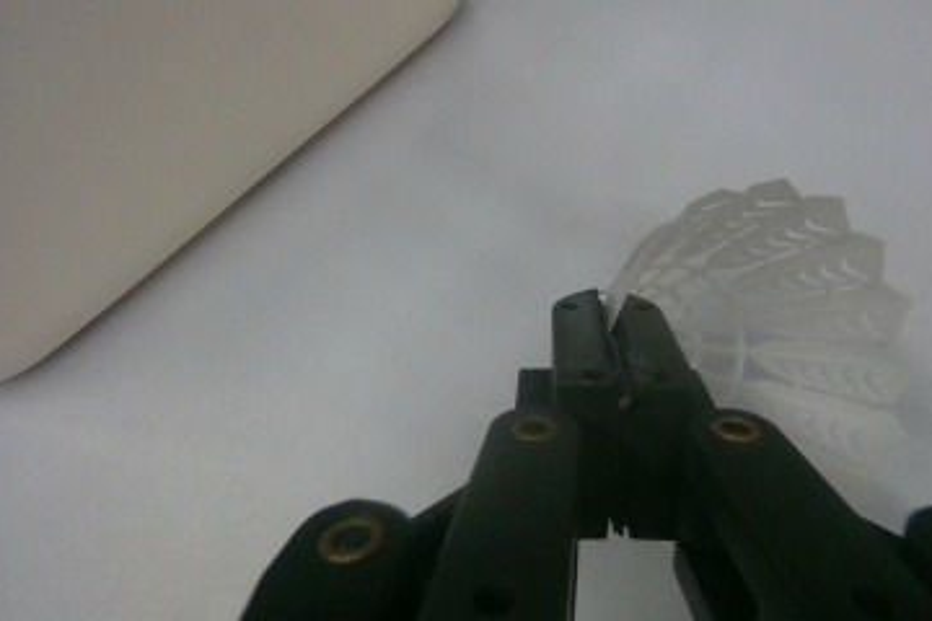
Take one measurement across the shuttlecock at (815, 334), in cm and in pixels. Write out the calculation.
Real size ≈ 7.3 cm
Edge pixels: (688, 208), (892, 411)
Size in pixels = √((892 - 688)² + (411 - 208)²) = 288 px
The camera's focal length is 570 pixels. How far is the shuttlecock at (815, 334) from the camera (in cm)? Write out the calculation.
Depth = focal length · real size / size in pixels = 570 · 7.3 / 288 = 14.4 cm
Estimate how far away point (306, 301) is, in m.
0.184
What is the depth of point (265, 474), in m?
0.160
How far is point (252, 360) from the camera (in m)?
0.176
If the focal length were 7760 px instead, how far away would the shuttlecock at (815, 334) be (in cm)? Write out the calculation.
Depth = focal length · real size / size in pixels = 7760 · 7.3 / 288 = 196.7 cm
